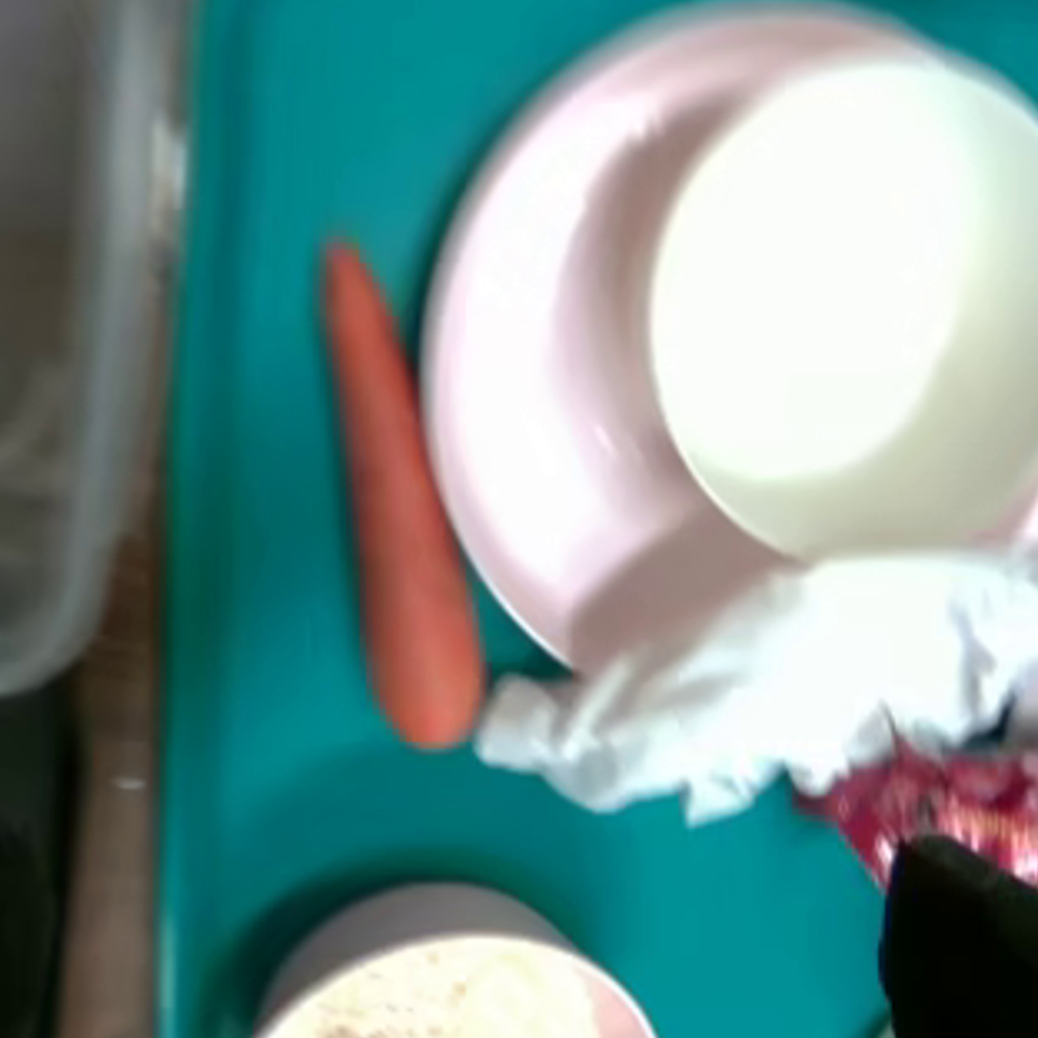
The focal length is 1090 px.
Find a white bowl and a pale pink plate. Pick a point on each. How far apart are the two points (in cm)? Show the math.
White bowl: pixel (876, 271), depth ≈ 29.9 cm
Pale pink plate: pixel (610, 553), depth ≈ 30.0 cm
Difference in the image plane ≈ 10.8 cm
Depth difference = 30.0 − 29.9 = 0.1 cm
Straight-line distance = √(difference in the image plane² + depth difference²) = √(10.8² + 0.1²) = 10.8 cm
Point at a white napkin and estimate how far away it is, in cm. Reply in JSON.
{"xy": [869, 650], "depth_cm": 26.2}
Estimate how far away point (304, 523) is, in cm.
28.6
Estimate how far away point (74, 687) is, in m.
0.284
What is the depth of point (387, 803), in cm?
30.7
